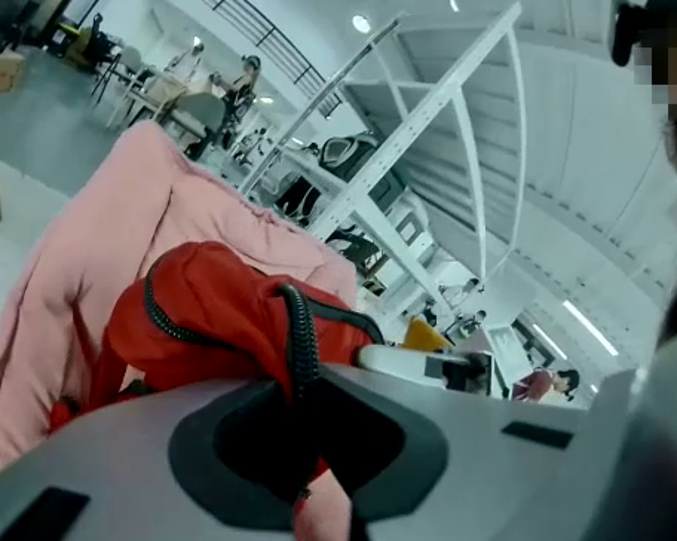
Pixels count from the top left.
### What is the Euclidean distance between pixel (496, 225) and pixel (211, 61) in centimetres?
around 555.9 cm

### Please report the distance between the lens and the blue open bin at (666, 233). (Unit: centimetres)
I can't answer that: there isn't a blue open bin in the photo.

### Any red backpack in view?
yes

